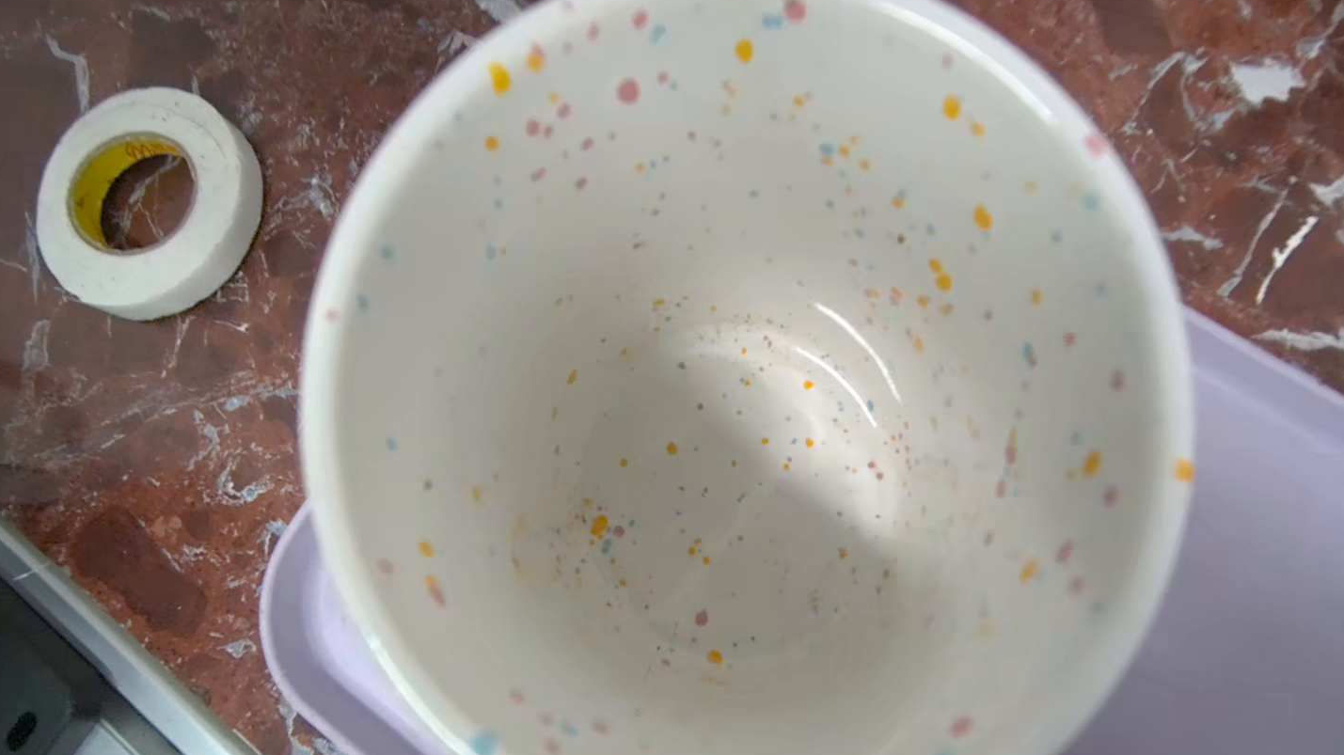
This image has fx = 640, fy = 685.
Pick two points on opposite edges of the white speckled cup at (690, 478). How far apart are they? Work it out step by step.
Real span ≈ 8.6 cm
Opposite edges: (419, 715), (1092, 128)
Span in the image = √((1092 − 419)² + (715 − 128)²) = 893 px
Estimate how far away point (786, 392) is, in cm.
13.5
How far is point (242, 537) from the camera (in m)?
0.200
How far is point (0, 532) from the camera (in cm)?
20.4
